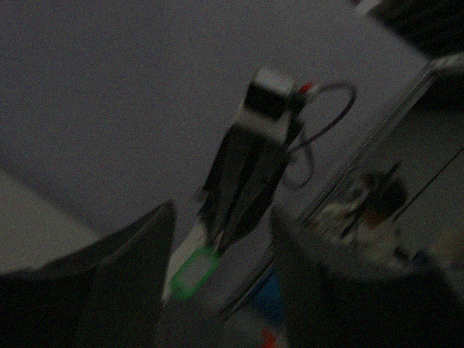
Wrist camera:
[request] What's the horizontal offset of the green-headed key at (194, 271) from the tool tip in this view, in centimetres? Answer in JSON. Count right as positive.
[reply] {"right_cm": -2.3}
